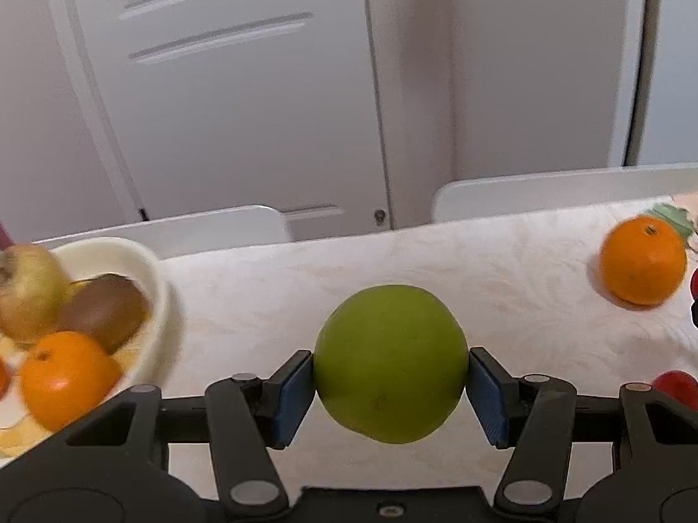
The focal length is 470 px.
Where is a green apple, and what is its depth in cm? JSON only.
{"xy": [389, 349], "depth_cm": 12.6}
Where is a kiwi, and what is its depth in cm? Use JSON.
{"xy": [110, 307], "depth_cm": 24.6}
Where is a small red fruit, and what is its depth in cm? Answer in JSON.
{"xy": [679, 386], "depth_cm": 18.6}
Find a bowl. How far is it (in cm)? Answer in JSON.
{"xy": [89, 257], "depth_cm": 30.5}
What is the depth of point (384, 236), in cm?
33.0
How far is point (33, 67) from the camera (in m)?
0.808
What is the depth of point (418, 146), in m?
1.247
